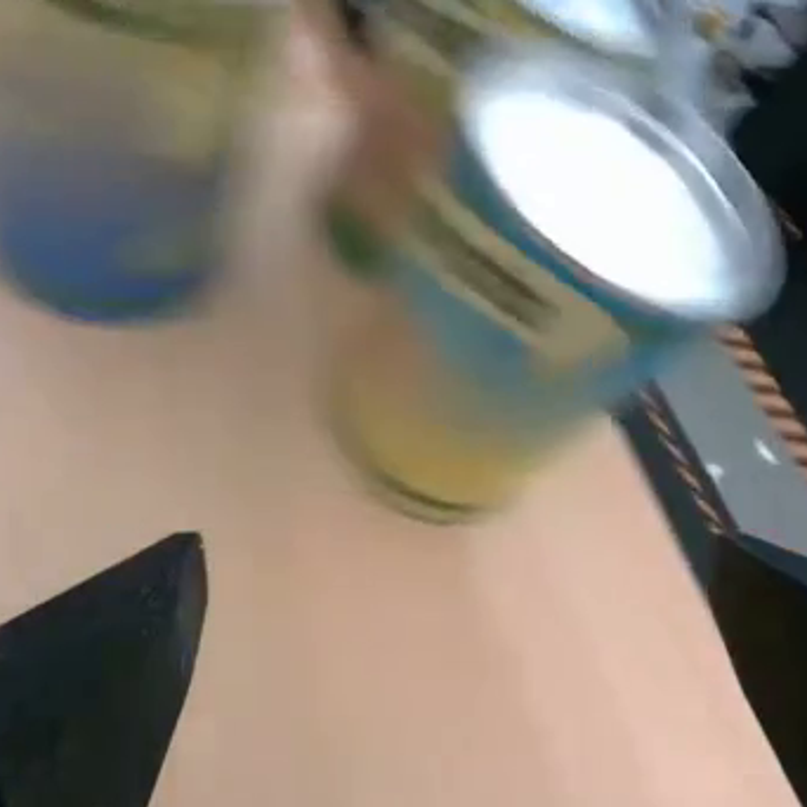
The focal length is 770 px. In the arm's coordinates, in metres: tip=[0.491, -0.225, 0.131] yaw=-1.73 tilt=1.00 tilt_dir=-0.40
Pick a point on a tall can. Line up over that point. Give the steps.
Tall can: at (112, 79)
Where the gripper would land: (311, 703)
Error right in the image ≈ -0.066 m
Error up in the image ≈ 0.086 m
Image right, in the arm's axes = (cos(yaw), sin(yaw)) = (cos(-1.73), sin(-1.73)) = (-0.159, -0.987)
Image up, in the arm's axes = (-sin(yaw), cos(yaw)) = (0.987, -0.159)
Move = error right × image right + error up × image up = -0.066 × (-0.159, -0.987) + 0.086 × (0.987, -0.159) = (0.095, 0.051) m
Goal = tip + move = (0.491, -0.225) + (0.095, 0.051) = (0.586, -0.174) m
Length of the move = √(0.095² + 0.051²) = 0.108 m
Lined up before the move (within 0.02 m)? 0.108 ≥ 0.02, so no
